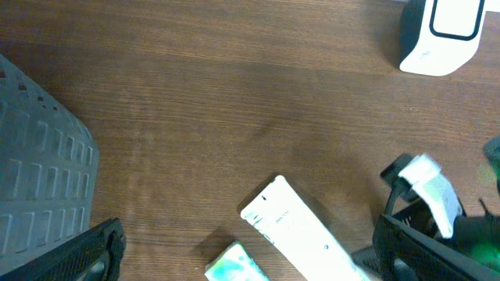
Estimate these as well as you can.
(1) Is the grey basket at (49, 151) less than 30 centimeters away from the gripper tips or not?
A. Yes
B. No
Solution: A
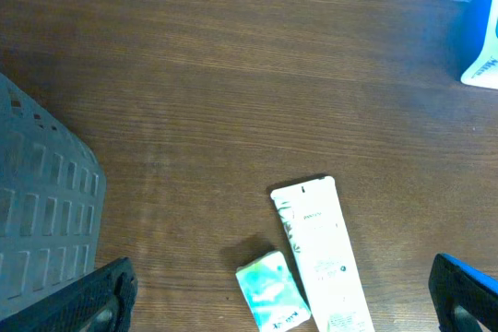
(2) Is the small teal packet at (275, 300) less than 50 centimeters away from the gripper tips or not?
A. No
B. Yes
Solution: B
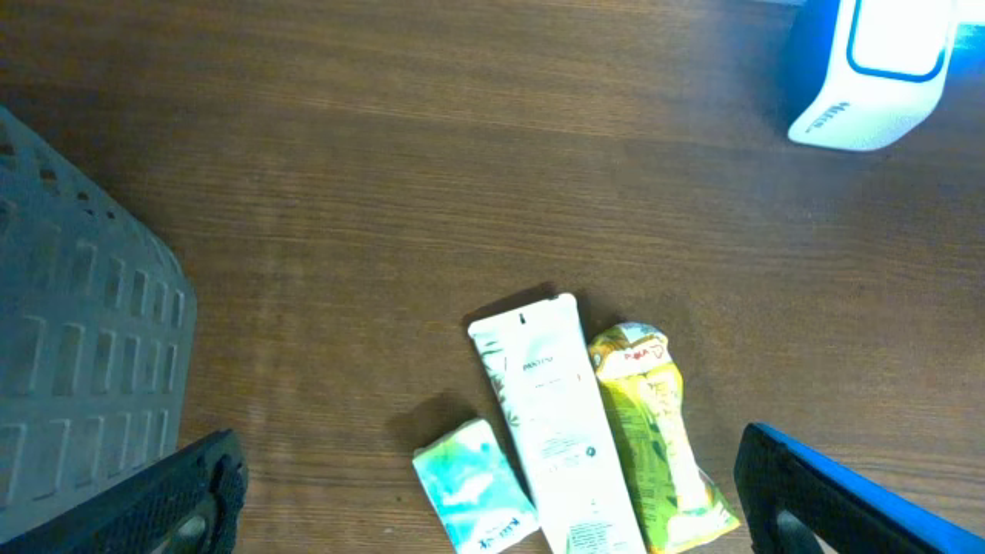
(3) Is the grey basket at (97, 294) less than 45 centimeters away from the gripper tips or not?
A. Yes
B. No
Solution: A
